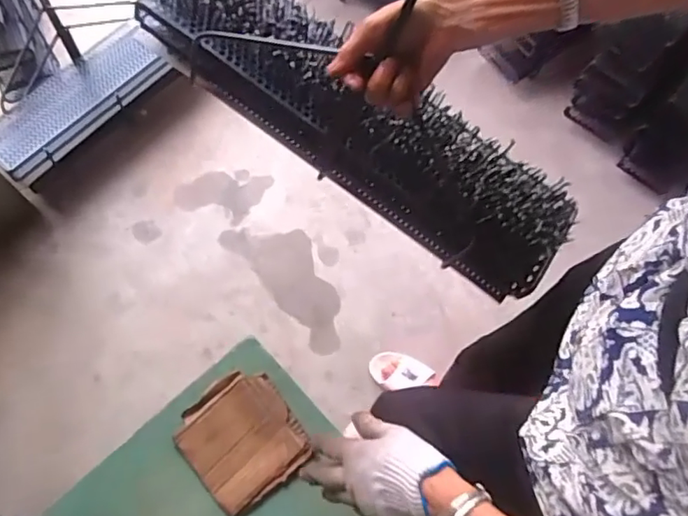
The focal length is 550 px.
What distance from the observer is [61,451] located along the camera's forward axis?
3.655 ft

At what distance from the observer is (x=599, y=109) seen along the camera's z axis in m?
1.536

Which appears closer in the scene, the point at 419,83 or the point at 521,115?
the point at 419,83

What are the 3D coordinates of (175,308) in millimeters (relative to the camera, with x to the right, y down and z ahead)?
(-408, 123, 1299)

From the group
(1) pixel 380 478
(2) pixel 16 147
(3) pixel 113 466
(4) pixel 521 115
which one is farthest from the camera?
(4) pixel 521 115

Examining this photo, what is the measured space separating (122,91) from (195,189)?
31.3cm

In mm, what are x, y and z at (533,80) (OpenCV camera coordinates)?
(531, -501, 1641)

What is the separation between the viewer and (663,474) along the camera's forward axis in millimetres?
394

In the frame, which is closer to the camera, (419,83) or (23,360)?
(419,83)

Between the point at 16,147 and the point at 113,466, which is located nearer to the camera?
the point at 113,466

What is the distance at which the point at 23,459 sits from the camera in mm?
1082

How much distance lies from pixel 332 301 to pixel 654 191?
3.033ft

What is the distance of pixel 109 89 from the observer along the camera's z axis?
1.417 meters

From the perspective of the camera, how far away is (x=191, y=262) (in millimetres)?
1374

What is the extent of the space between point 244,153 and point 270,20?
82.3 centimetres

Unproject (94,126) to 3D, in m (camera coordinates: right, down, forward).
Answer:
(-0.647, -0.337, 1.397)

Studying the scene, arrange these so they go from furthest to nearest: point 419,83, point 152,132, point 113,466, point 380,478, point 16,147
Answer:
point 152,132 > point 16,147 > point 113,466 > point 419,83 > point 380,478

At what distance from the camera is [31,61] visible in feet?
4.832

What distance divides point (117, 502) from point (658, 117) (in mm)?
1453

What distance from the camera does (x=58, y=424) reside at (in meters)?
1.134

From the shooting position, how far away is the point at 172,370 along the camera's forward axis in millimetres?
1246

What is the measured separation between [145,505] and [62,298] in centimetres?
72.8

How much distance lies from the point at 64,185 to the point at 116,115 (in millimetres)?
228
